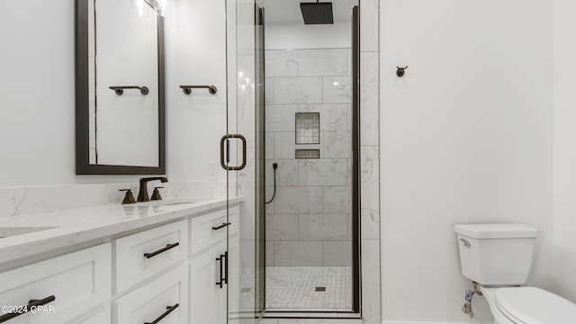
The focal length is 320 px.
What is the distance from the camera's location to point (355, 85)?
225 cm

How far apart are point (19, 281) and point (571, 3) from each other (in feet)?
8.87

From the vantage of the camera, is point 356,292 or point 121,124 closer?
point 121,124

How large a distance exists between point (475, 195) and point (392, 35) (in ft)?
3.70

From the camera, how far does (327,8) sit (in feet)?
8.64

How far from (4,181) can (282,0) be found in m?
2.21

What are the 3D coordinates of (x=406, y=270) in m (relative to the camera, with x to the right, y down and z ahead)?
(0.74, 0.68, 2.03)

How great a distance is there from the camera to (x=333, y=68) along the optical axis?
123 inches

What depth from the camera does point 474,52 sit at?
2.02 m

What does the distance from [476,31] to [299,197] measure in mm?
1927

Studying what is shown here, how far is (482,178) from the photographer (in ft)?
6.59

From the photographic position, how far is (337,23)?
3.04m

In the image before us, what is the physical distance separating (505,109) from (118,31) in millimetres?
2333

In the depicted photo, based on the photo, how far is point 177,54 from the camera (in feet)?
7.64

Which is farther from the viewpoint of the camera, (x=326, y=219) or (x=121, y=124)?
(x=326, y=219)

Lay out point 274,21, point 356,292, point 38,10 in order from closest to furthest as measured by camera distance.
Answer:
1. point 38,10
2. point 356,292
3. point 274,21

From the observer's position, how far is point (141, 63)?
204cm

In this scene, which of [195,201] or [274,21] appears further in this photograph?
[274,21]

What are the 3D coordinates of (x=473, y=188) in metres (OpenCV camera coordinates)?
(1.15, 0.16, 2.01)

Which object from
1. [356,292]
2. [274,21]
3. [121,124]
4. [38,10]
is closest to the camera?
[38,10]

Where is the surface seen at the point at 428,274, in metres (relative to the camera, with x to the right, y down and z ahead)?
(0.88, 0.70, 2.02)

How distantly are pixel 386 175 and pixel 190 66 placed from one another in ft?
5.10

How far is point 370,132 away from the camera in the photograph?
81.2 inches
